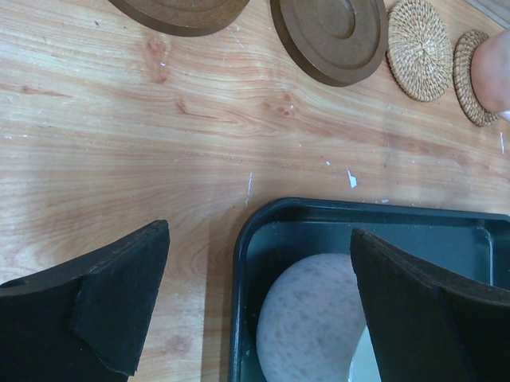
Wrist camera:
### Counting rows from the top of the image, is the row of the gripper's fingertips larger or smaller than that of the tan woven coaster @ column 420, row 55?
Larger

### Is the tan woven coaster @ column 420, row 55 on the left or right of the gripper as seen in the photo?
Right

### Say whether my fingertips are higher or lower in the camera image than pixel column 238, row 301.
Higher

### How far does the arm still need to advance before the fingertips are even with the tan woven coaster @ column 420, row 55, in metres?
0.206 m

